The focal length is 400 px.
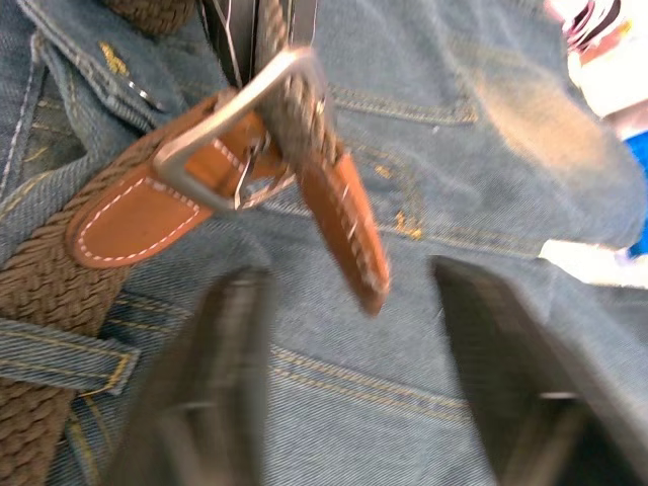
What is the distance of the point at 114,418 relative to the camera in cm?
12.4

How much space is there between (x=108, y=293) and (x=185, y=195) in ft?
0.144

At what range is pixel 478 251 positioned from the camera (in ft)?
0.825

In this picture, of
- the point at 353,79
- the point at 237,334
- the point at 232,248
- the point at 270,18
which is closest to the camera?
the point at 237,334

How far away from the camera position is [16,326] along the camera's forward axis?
0.105m

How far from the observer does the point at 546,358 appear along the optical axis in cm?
6.4

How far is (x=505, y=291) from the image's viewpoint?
79 mm

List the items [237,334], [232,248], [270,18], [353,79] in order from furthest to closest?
[353,79] → [232,248] → [270,18] → [237,334]

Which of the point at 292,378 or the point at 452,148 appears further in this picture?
the point at 452,148

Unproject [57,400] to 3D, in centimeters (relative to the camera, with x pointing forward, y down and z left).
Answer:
(11.2, 4.6, 7.5)

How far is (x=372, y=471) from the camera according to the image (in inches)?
7.10

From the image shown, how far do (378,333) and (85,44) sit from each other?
173 millimetres

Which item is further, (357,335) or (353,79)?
(353,79)

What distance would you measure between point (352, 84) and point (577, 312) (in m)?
0.228

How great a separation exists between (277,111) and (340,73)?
160 millimetres

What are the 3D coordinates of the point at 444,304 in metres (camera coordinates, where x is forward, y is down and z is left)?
(0.092, 0.015, -0.028)

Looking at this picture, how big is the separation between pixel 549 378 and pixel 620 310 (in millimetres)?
348

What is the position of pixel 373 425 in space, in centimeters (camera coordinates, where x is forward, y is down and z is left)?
(18.6, 8.8, -2.3)

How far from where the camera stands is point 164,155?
9.5 centimetres

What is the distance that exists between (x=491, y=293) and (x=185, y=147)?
0.075 m

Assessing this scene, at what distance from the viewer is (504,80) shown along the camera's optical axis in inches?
13.41

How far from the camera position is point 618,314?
0.325 m

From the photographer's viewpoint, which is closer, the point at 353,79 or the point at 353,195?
the point at 353,195
